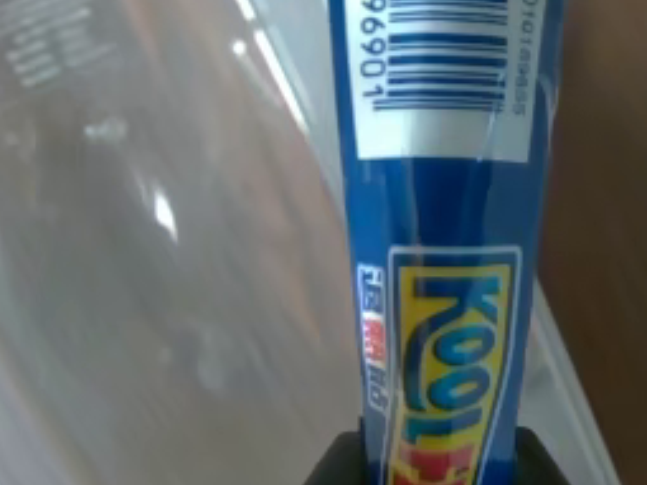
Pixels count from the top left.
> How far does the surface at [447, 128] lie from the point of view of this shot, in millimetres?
Maybe 65 millimetres.
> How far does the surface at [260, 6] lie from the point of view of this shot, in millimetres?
Maybe 270 millimetres.
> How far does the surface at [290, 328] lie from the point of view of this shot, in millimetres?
Maybe 285 millimetres.
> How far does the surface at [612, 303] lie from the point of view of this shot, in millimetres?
Maybe 320 millimetres.
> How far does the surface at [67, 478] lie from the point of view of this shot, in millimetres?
Maybe 270 millimetres.
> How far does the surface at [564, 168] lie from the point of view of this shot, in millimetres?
Maybe 308 millimetres.
